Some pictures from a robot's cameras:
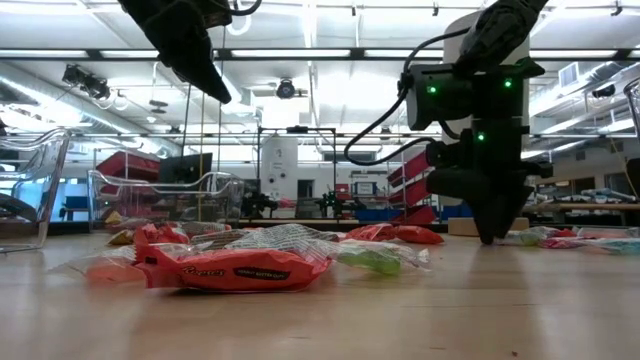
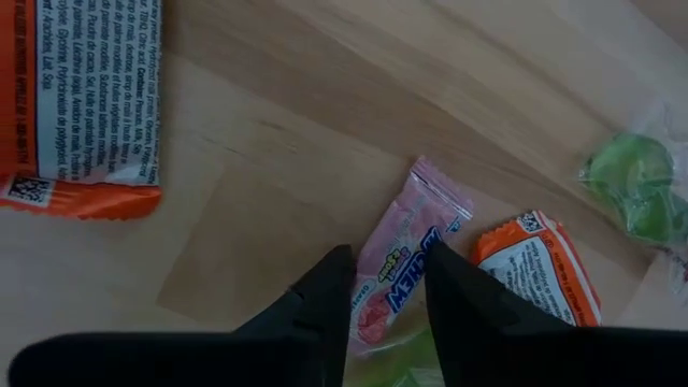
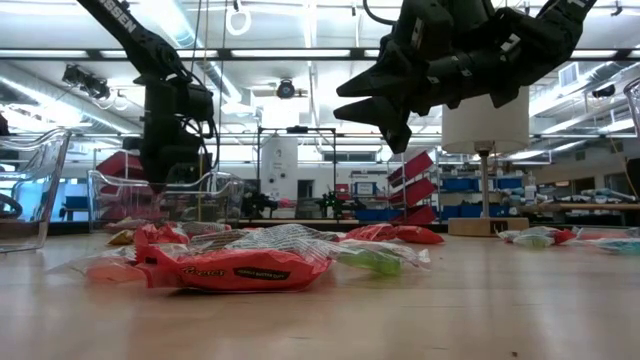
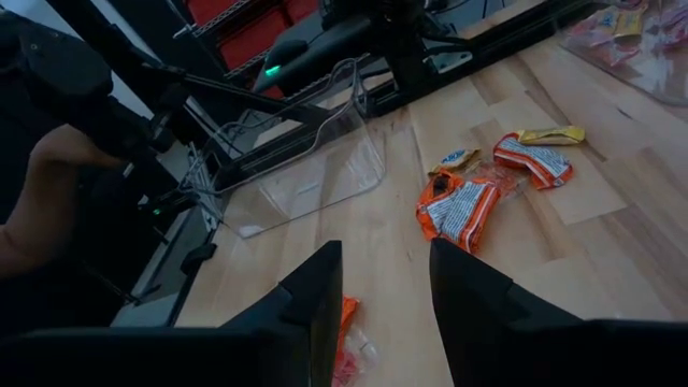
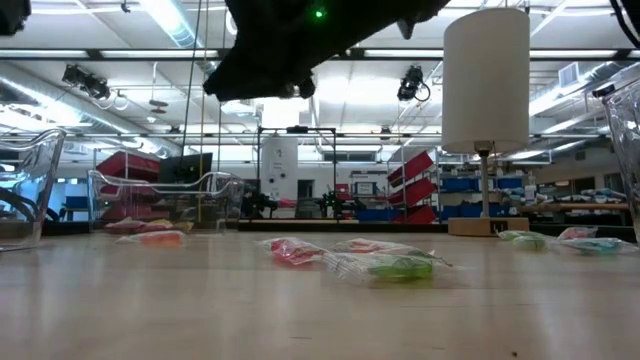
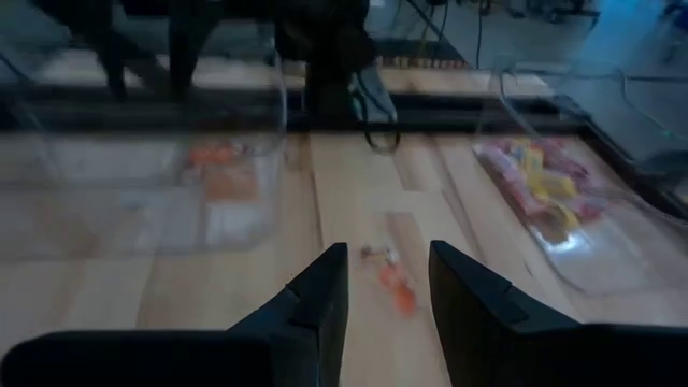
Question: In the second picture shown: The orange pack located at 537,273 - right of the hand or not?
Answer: yes

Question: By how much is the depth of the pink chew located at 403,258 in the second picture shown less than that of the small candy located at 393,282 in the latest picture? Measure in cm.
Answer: 17.8 cm

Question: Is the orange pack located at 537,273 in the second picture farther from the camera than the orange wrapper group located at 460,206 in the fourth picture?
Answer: no

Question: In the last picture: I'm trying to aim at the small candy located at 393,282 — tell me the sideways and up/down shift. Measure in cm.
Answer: 2.7 cm right / 11.3 cm down

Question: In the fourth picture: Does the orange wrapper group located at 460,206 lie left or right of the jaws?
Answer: right

